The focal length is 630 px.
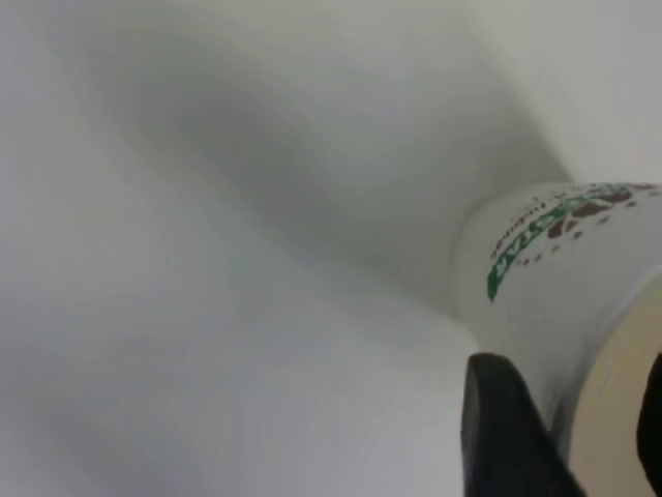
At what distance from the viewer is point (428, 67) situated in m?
0.23

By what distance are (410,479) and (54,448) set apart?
141 millimetres

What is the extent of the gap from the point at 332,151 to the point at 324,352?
7.8 cm

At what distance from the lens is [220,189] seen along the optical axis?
231 mm

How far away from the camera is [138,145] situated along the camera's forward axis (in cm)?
22.5

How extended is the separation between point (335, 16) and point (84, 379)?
0.532ft

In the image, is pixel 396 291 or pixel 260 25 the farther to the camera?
pixel 396 291

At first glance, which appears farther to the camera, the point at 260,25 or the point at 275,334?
the point at 275,334

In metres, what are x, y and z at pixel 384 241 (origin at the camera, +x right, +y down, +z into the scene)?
(0.018, -0.005, 0.240)

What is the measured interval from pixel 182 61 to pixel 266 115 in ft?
0.11

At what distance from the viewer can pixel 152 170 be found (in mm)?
227

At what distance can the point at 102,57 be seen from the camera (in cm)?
21.7

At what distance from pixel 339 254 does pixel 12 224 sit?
11.7cm

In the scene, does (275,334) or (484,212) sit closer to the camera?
(484,212)

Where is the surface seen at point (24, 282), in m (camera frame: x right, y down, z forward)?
(-0.114, 0.009, 0.232)

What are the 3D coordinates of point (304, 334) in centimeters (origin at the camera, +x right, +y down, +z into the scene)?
(-1.3, 3.1, 24.6)

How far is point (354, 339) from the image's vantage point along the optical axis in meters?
0.25

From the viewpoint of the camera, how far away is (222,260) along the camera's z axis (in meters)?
0.24

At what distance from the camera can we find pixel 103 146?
22.4cm

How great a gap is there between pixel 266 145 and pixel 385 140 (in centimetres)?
4.3

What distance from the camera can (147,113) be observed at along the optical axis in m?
0.22
